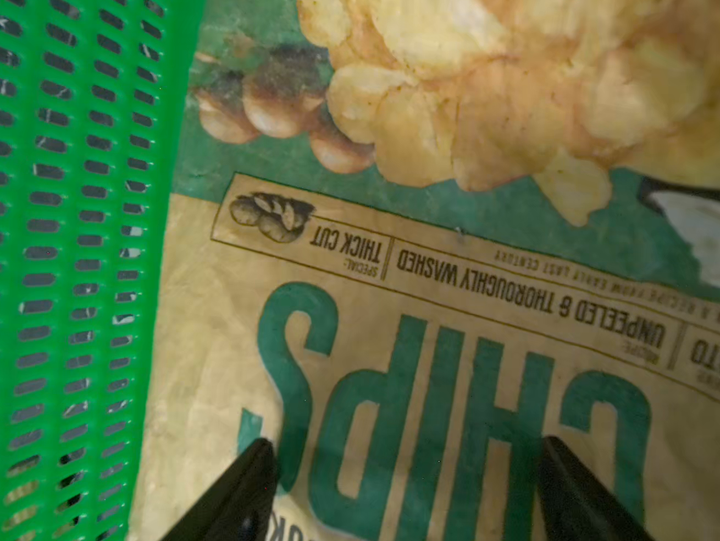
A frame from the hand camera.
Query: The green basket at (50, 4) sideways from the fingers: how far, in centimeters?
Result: Should be 8.7 centimeters to the left.
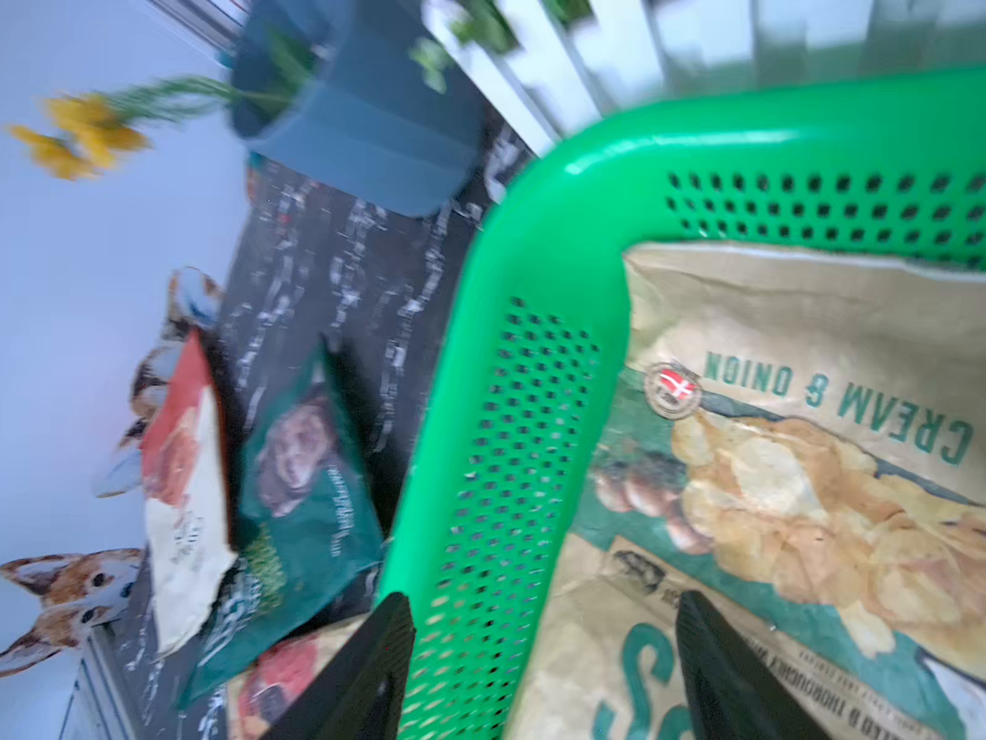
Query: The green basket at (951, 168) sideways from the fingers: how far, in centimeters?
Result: Should be 10.9 centimeters to the right.
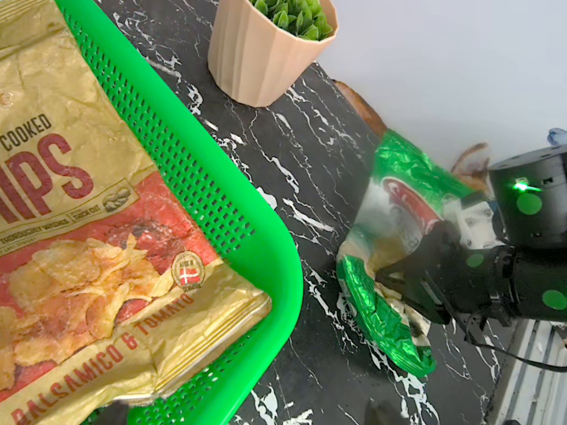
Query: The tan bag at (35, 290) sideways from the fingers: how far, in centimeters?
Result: Should be 13.6 centimeters to the left.
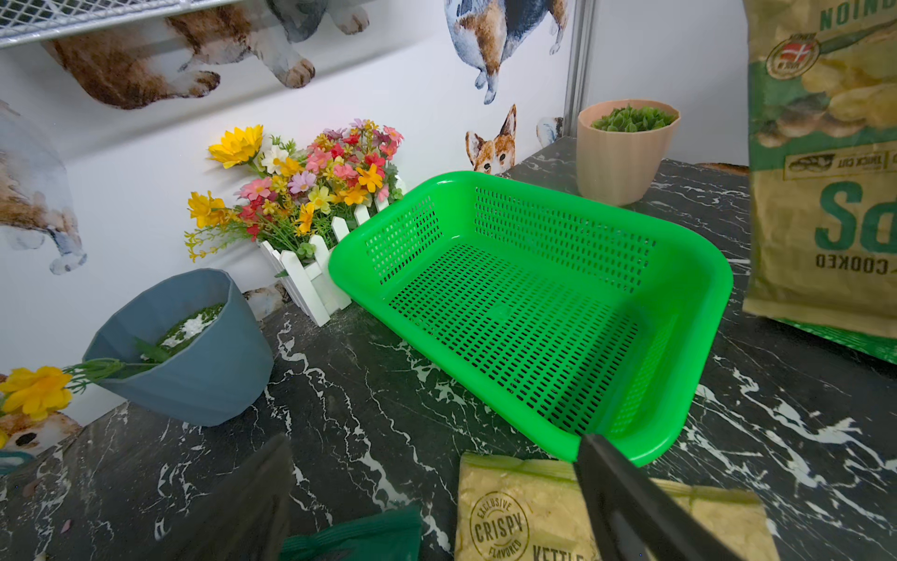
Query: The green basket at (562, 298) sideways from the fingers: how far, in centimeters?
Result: Should be 16.0 centimeters to the right.
